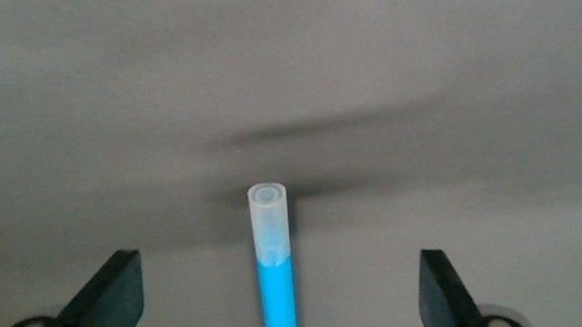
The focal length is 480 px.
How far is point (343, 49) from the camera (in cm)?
17.1
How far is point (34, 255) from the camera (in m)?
0.215
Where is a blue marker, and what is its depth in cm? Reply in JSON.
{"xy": [267, 196], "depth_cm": 19.4}
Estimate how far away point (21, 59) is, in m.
0.169
